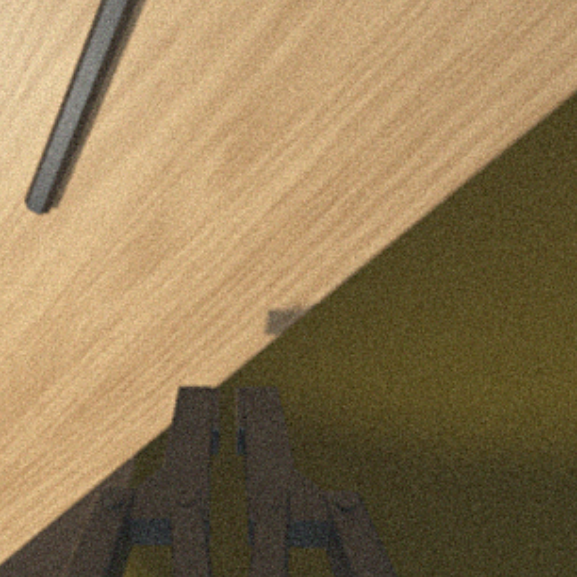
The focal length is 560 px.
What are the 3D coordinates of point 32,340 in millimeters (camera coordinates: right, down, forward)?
(-89, 18, 181)

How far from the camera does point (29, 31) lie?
0.136 metres

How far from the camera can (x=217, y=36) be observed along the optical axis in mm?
141

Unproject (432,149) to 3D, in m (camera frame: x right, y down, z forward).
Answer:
(0.036, -0.035, 0.159)

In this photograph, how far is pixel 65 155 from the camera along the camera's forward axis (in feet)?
0.477

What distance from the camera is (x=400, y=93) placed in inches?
5.95

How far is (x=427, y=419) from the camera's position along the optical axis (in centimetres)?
55.0

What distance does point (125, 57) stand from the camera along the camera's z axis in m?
0.141

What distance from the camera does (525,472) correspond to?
444mm

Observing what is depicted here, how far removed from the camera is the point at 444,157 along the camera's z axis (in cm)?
16.0

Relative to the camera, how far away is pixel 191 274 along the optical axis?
17.2 centimetres
